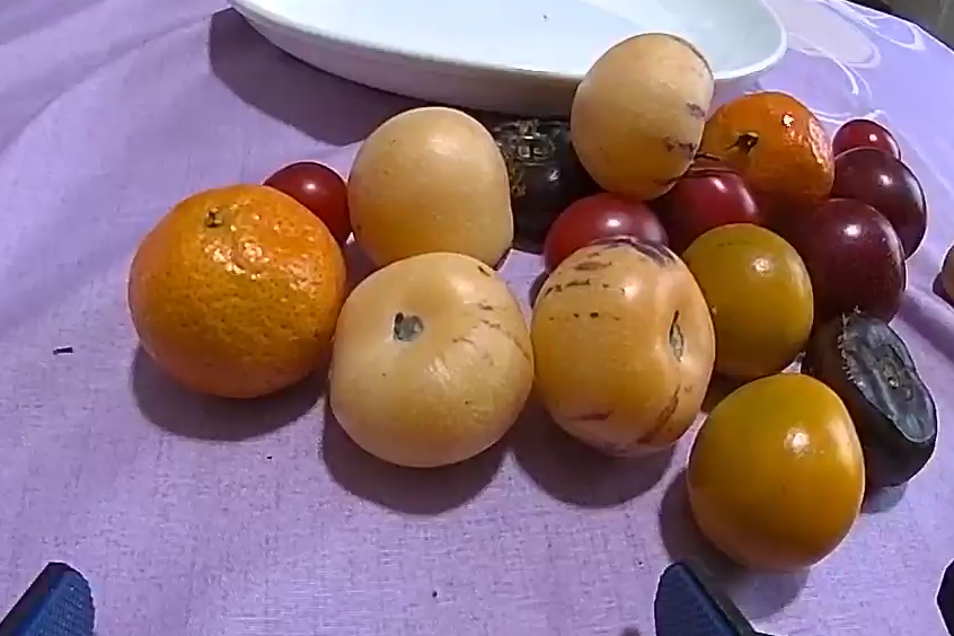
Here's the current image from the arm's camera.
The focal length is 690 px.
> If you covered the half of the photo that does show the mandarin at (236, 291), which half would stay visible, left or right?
right
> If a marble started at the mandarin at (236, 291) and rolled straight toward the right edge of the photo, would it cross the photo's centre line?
yes
